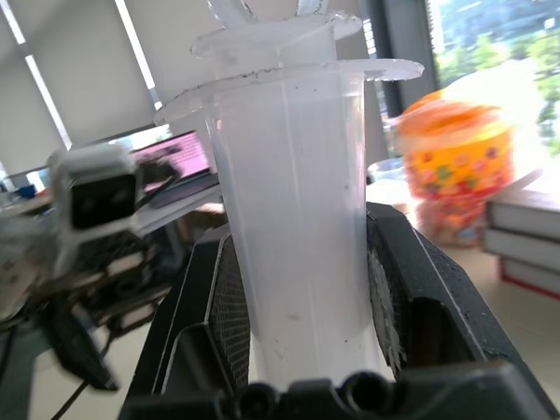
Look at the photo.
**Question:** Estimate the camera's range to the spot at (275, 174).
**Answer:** Roughly 7.5 centimetres.

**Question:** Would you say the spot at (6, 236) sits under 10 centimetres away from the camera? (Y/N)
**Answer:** N.

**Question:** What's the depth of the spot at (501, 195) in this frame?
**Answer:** Roughly 36.8 centimetres.

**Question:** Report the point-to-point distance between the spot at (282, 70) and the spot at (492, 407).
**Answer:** Roughly 6.4 centimetres.

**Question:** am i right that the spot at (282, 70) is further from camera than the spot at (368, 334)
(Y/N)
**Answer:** N.

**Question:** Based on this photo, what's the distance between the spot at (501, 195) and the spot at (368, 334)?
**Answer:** Roughly 34.4 centimetres.

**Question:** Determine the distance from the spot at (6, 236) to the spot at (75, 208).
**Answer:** Roughly 9.0 centimetres.

